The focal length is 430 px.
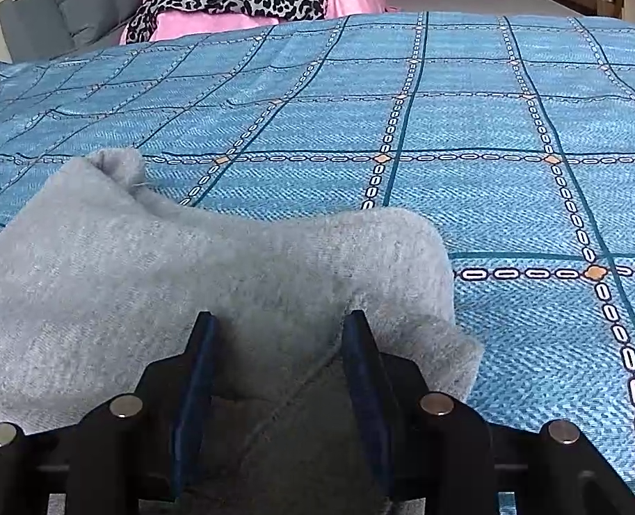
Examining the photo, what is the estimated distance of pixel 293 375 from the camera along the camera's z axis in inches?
4.51

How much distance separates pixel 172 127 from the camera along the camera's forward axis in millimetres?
420

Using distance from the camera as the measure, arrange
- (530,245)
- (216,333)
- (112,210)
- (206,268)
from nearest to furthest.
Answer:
(216,333) → (206,268) → (112,210) → (530,245)

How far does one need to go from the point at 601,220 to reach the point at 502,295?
0.099 metres

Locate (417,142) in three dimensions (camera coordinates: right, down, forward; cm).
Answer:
(8.0, -8.8, 32.2)

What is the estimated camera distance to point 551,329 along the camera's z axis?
157 millimetres

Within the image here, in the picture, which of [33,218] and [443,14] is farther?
[443,14]

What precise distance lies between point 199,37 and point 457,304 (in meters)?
0.719

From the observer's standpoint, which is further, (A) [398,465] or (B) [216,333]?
(B) [216,333]

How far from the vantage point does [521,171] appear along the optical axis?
0.270 m

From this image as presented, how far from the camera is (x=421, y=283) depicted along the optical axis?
0.143m

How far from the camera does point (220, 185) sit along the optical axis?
1.008 ft

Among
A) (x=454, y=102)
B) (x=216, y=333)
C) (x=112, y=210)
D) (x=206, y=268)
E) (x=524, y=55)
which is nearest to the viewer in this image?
(x=216, y=333)

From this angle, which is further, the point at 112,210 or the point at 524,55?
the point at 524,55

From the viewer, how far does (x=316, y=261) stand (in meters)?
0.143

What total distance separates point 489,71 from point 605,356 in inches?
15.64

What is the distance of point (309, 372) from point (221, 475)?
0.120 feet

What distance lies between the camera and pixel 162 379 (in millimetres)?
86

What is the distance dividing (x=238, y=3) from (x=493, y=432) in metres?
1.140

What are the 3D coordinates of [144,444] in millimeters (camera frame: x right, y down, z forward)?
(-30, 35, 68)

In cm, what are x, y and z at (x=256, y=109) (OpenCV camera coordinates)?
(-6.2, -15.3, 42.2)

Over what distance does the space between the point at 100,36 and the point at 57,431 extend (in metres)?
1.641

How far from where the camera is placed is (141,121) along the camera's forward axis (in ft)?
1.467
